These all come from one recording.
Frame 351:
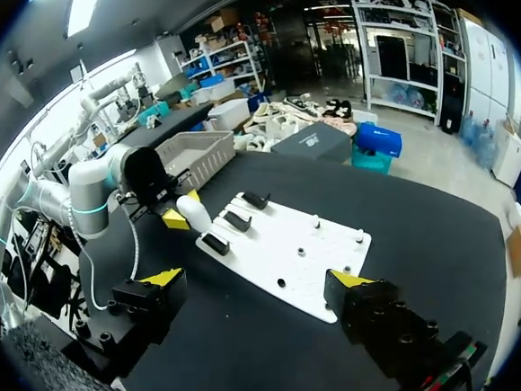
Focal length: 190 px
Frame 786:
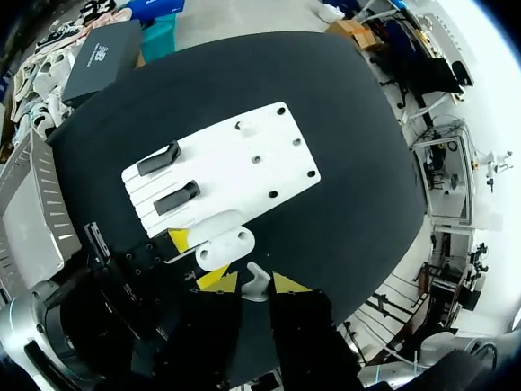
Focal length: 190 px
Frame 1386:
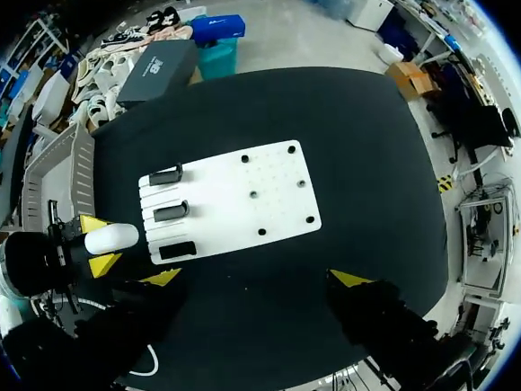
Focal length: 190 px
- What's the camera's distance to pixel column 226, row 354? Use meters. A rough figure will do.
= 0.27
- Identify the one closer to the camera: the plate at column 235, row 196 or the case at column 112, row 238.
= case
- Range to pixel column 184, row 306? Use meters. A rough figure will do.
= 0.28
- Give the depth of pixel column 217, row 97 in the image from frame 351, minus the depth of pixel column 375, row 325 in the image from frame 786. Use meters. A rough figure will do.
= 0.95
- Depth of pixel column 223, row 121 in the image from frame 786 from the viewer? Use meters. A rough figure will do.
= 0.28
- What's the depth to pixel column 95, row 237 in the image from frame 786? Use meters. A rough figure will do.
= 0.10
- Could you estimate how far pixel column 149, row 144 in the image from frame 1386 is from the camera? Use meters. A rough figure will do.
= 0.32
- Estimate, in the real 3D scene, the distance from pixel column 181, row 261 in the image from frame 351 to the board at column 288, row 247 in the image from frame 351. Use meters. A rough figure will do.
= 0.22
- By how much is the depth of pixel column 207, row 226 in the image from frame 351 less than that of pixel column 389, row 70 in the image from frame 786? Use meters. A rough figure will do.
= 1.32
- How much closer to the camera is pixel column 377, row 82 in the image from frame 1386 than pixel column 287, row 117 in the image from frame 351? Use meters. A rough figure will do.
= 0.68
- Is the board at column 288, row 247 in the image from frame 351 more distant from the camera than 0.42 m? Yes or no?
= no
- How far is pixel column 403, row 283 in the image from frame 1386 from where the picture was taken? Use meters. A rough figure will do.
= 0.30
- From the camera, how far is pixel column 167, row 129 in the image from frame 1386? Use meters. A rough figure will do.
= 0.32
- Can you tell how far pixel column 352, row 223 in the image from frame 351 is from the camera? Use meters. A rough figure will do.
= 0.31
